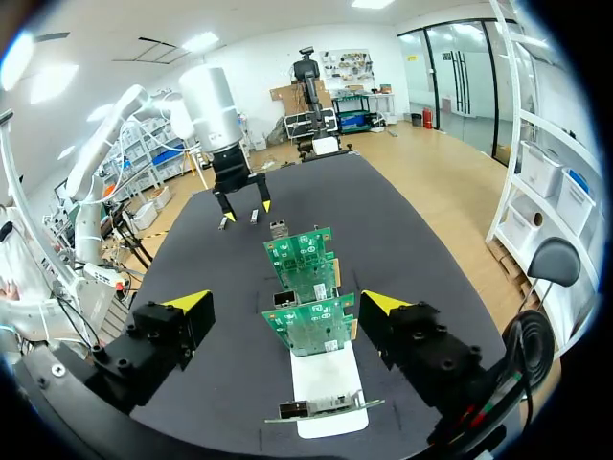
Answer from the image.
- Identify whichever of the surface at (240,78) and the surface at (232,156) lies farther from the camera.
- The surface at (240,78).
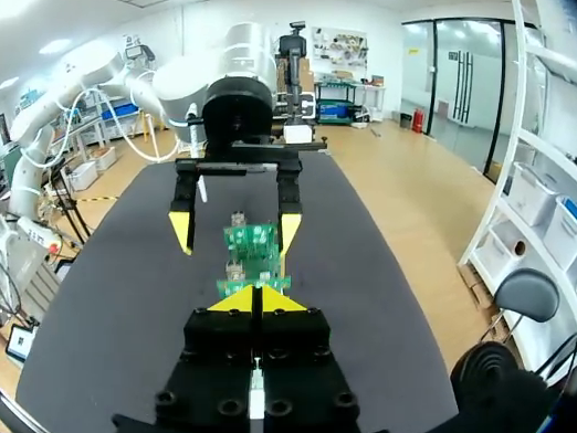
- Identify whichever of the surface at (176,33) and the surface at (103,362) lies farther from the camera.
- The surface at (176,33).
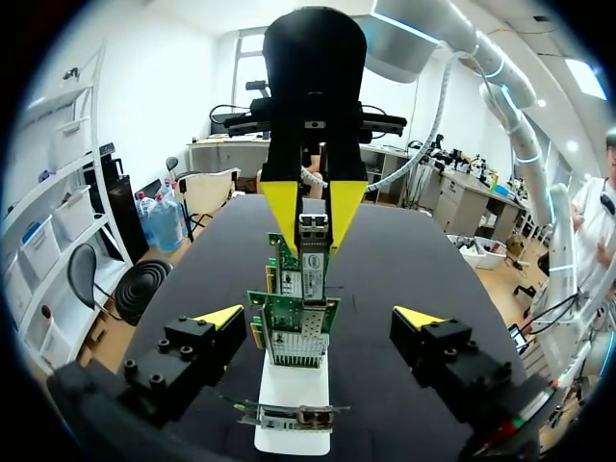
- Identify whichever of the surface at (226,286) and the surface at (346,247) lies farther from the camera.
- The surface at (346,247).
